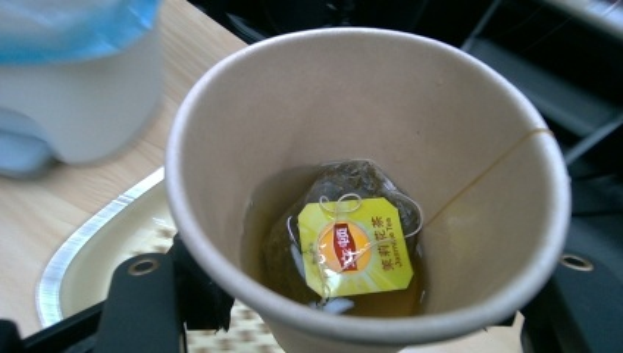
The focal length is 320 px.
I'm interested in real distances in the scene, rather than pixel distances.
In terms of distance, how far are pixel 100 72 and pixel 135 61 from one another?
0.042m

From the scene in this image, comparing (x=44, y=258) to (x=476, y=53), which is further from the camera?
(x=476, y=53)

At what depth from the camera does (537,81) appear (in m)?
1.659

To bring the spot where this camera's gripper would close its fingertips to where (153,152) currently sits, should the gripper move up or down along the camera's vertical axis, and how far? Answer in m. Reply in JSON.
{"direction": "up", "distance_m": 0.033}

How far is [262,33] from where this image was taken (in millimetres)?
1829

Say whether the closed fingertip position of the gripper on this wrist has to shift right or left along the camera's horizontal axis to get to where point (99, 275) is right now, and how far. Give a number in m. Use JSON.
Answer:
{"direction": "left", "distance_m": 0.121}

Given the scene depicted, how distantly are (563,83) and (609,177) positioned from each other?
1.940ft

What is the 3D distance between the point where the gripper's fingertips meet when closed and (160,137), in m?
0.319

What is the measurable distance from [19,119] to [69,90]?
58 millimetres

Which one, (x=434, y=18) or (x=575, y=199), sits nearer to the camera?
(x=575, y=199)

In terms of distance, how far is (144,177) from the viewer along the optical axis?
33.1 centimetres

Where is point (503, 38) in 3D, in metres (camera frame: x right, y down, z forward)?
(1.071, -0.764, 1.766)

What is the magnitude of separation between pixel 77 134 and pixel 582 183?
217.0 cm

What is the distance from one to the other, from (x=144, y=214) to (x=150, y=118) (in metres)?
0.228

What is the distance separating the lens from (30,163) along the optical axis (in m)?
0.276

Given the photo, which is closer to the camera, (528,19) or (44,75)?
(44,75)

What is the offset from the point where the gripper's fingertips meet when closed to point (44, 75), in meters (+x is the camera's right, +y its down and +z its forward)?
(-0.205, -0.081, 0.122)

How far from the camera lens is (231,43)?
53.5 cm

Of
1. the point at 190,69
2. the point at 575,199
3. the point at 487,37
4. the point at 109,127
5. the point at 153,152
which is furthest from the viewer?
the point at 487,37

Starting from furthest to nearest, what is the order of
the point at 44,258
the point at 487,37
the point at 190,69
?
the point at 487,37 → the point at 190,69 → the point at 44,258

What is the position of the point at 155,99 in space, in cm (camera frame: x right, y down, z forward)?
(-17.7, -8.7, 36.1)

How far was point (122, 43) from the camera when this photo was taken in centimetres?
23.6

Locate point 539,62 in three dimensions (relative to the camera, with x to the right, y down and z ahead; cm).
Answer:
(124.4, -61.7, 172.0)

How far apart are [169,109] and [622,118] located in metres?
1.961

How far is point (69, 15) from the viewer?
0.671ft

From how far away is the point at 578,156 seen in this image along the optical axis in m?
1.766

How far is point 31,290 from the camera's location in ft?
0.802
